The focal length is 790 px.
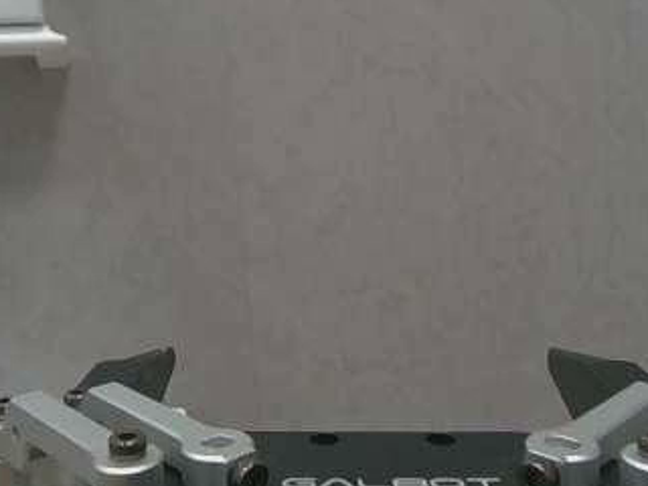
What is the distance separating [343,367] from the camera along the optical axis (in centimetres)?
90.5

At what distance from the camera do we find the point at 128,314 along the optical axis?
0.827 metres

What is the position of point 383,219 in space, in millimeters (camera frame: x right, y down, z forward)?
(68, -28, 905)

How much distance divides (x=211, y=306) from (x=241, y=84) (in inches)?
9.56

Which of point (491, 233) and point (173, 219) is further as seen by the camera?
point (491, 233)

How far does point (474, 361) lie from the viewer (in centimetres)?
95.6

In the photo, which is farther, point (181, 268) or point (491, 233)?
point (491, 233)

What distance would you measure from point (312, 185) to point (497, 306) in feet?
0.907

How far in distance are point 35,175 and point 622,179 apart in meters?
0.706

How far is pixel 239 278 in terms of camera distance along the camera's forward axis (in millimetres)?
859

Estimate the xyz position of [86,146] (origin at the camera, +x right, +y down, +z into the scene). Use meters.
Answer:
(-0.244, -0.099, 0.799)

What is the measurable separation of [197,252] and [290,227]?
0.106m

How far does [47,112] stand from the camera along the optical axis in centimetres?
78.5

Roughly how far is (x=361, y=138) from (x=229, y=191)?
16.2 centimetres

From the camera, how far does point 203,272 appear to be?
0.847 m

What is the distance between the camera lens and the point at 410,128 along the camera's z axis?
90.5 centimetres

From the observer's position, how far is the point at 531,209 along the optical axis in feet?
3.161

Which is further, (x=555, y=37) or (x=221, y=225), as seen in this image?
(x=555, y=37)

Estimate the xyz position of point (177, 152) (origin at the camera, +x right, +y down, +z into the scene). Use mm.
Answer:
(-156, -96, 827)

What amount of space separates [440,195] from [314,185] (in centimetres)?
15.5

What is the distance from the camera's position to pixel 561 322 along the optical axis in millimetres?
989
